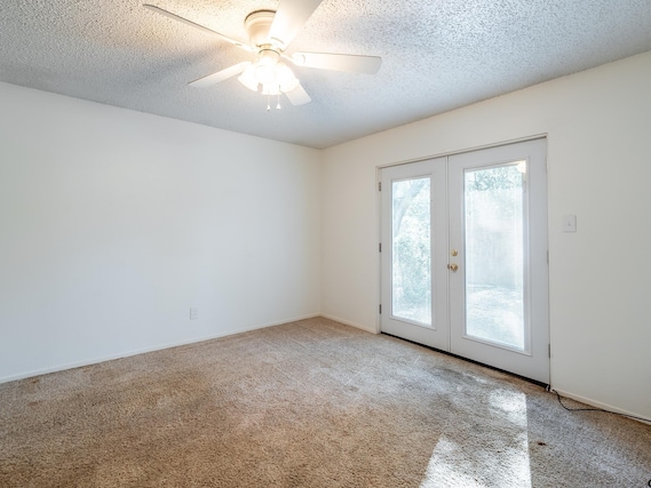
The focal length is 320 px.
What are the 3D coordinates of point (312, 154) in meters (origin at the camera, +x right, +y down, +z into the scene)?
(-0.18, -1.31, 4.64)

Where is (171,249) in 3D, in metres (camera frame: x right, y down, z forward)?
(-1.67, 0.06, 3.45)

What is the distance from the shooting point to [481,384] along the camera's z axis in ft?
8.41

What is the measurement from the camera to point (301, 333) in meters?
3.89

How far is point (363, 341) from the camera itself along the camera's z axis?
3611mm

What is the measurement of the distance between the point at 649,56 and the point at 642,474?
8.17 feet

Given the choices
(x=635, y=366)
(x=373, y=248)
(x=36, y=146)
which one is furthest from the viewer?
(x=373, y=248)

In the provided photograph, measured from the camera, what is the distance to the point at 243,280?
13.0 ft

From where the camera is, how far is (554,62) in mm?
2206

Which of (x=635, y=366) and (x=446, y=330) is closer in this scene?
(x=635, y=366)

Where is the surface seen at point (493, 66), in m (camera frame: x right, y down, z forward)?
(1.22, -1.29, 2.28)

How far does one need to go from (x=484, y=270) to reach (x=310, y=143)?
2.74 meters

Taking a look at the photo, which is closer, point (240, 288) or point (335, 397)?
point (335, 397)

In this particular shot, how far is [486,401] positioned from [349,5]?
272 cm

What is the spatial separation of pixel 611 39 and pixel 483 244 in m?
1.64

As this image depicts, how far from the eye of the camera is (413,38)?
1968 millimetres

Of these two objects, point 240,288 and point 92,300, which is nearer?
point 92,300

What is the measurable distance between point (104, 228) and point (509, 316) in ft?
12.6

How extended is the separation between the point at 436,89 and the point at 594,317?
83.8 inches

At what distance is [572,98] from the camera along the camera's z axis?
2367 millimetres

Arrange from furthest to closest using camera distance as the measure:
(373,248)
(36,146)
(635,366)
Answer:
(373,248) > (36,146) > (635,366)

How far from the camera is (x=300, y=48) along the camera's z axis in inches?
82.7

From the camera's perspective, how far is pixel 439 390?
248 centimetres
